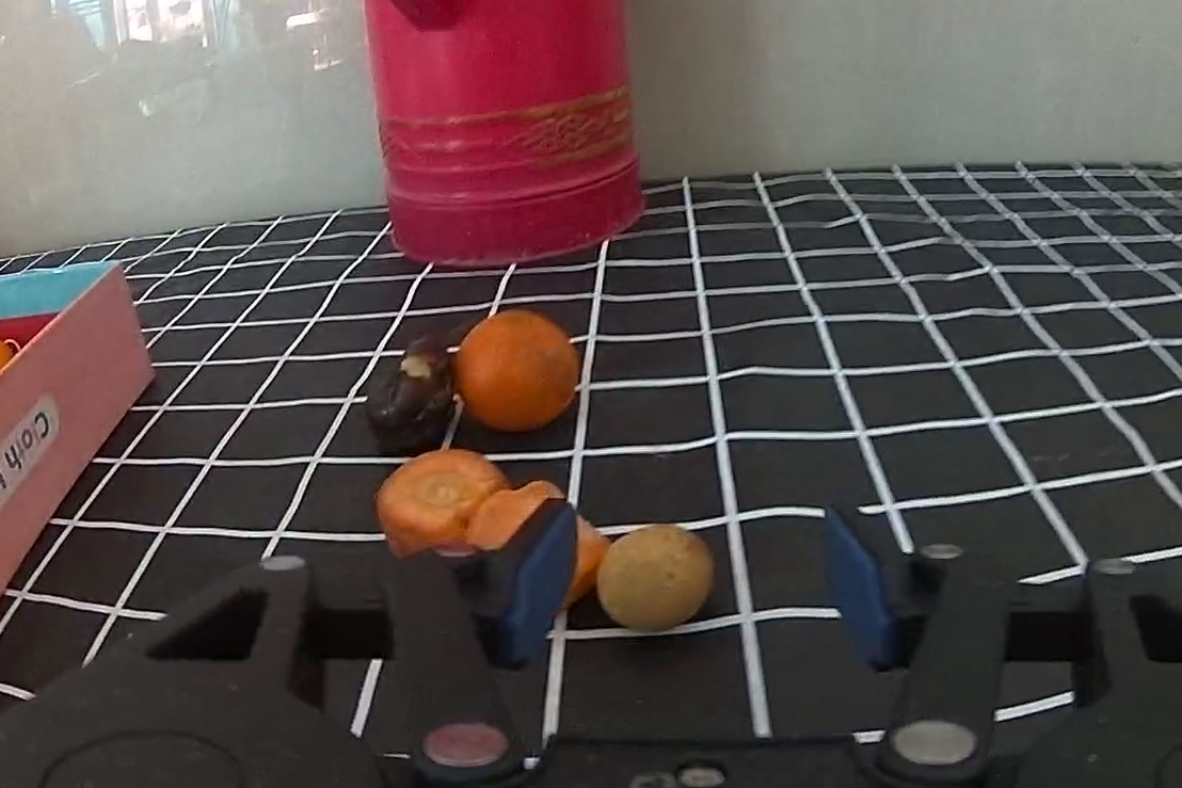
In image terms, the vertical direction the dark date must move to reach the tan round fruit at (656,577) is down.
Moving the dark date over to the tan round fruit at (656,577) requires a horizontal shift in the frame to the right.
